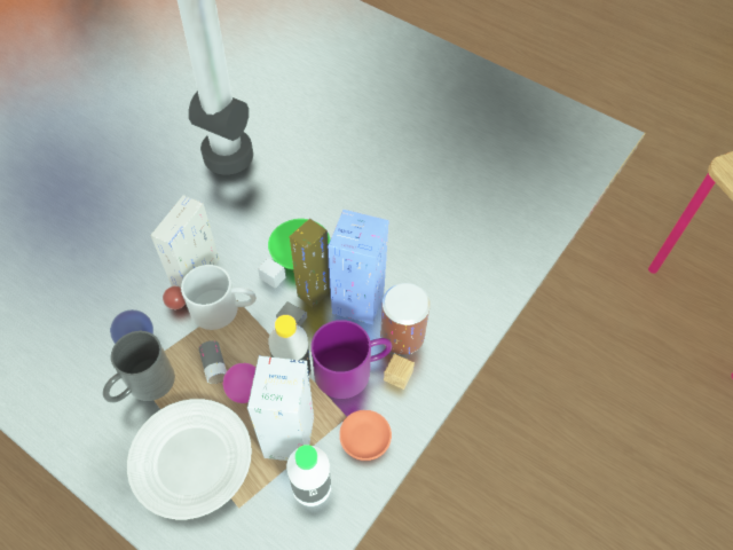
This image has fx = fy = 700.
> Estimate the camera's range to the box at 310,261. I need it in cm.
108.7 centimeters
> What's the depth to the battery at 212,361? I need it in cm.
110.3 centimeters
> Judging by depth only, is the mug at 341,355 nearer to the viewer than point 700,458?
yep
